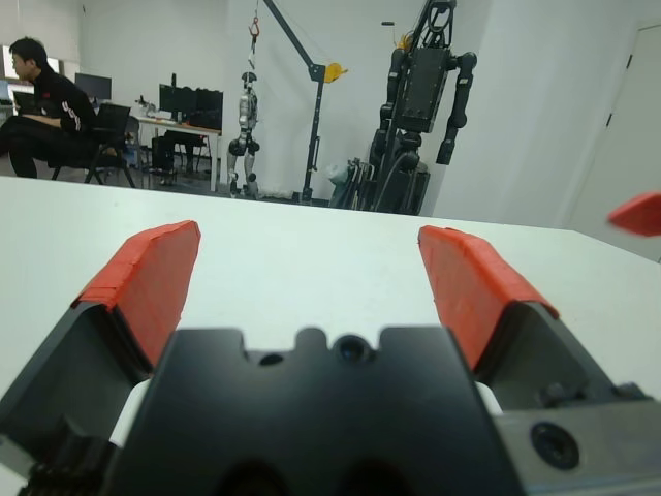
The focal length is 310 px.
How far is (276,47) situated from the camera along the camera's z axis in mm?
3114

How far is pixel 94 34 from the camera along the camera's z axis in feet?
11.21

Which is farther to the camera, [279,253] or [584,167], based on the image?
[584,167]

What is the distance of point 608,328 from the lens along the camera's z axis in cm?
34.5

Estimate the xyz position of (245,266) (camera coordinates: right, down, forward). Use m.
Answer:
(-0.075, 0.007, 0.356)

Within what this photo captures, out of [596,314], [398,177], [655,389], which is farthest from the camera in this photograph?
[398,177]

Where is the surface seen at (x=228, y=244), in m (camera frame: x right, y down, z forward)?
(-0.108, -0.020, 0.410)

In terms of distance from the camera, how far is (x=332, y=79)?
10.789ft

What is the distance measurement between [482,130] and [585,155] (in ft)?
3.73

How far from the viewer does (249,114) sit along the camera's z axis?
10.170 ft

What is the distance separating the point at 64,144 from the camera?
2.15 meters

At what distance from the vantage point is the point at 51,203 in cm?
46.4

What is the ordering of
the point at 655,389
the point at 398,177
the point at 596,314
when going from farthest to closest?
1. the point at 398,177
2. the point at 596,314
3. the point at 655,389

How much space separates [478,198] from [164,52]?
3833 millimetres

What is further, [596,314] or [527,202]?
[527,202]

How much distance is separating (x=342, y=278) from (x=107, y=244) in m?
0.27

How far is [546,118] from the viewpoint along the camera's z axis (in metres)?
2.93

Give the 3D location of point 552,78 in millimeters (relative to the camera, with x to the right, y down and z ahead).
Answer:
(2213, -1668, 2798)

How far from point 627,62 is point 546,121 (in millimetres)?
902

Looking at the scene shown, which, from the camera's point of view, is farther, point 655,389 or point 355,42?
point 355,42

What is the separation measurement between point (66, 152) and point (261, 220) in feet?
7.90

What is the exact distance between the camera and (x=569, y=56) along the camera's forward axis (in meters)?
2.73

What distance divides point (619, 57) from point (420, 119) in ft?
7.00
